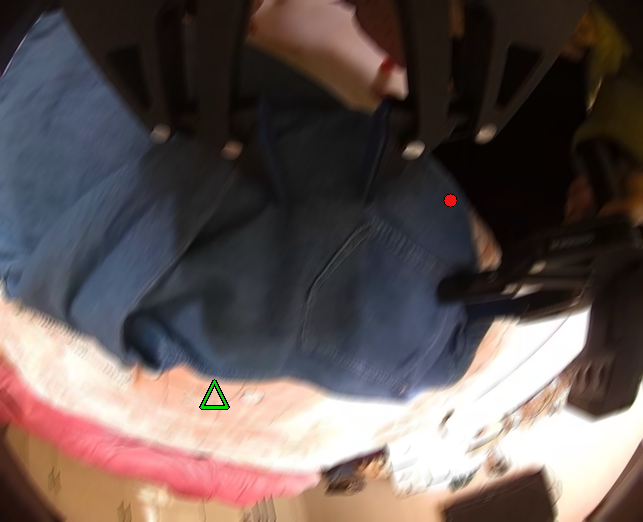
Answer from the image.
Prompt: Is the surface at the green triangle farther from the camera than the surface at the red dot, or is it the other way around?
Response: surface at the green triangle

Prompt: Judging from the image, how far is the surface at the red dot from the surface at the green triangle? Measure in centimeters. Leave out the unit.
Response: 28.3

